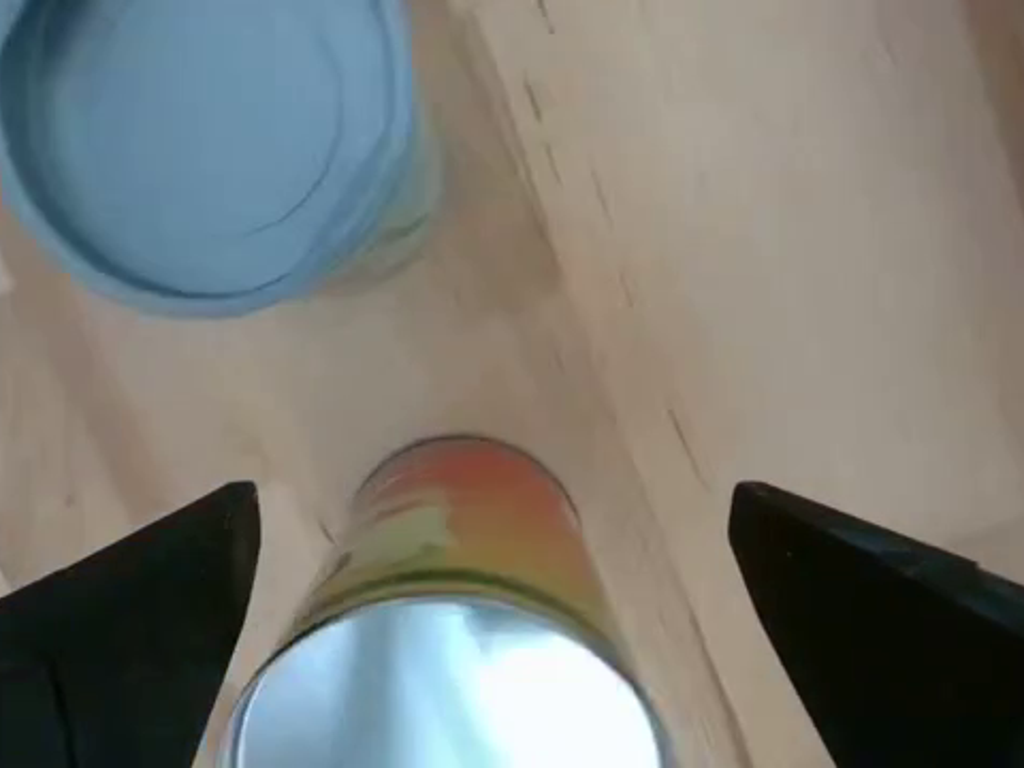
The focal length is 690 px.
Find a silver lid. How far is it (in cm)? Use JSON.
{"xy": [438, 681], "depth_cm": 9.5}
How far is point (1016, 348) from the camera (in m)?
0.175
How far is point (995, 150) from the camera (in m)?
0.168
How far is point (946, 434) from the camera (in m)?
0.180
